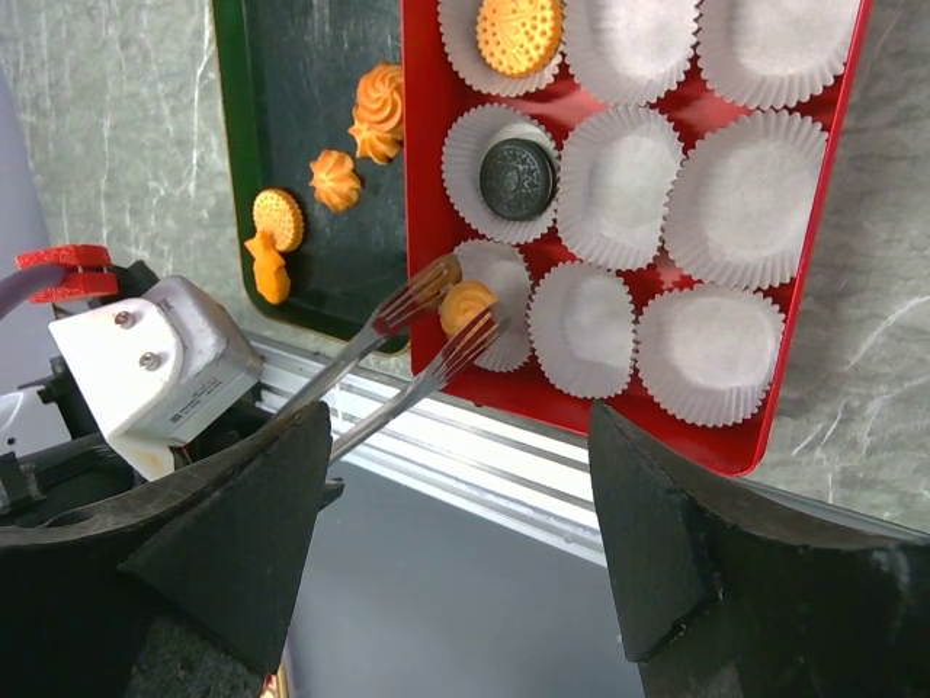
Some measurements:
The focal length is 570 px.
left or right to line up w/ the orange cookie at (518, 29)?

Right

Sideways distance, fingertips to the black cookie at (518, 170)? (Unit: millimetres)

Right: 27 mm

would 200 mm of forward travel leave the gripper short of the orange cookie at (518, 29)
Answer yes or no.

Yes

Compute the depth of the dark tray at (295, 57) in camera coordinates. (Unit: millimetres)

401 mm

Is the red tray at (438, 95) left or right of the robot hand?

Left

